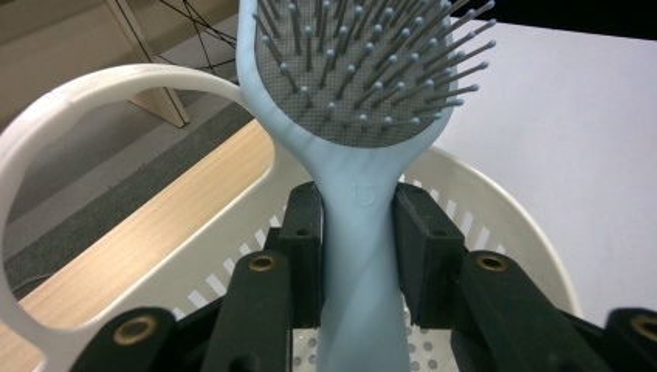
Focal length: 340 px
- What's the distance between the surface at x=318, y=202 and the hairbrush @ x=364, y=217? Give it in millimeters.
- 14 mm
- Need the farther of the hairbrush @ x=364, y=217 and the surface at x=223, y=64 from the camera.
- The surface at x=223, y=64
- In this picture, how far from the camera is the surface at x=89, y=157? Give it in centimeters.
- 154.6 cm
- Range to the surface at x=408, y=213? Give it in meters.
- 0.087 m
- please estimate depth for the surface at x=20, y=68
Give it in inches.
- 42.4 in
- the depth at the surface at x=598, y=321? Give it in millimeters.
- 175 mm
